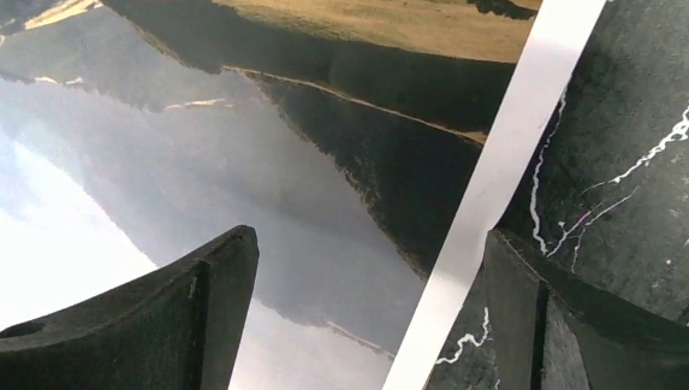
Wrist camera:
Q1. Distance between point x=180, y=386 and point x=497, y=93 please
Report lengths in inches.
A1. 3.8 in.

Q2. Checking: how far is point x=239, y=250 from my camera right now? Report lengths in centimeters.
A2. 13.6 cm.

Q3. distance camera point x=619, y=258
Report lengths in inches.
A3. 5.4 in.

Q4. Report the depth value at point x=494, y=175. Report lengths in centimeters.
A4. 13.8 cm.

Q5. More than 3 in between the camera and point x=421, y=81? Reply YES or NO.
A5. YES.

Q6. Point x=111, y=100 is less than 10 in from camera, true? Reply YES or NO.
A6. YES.

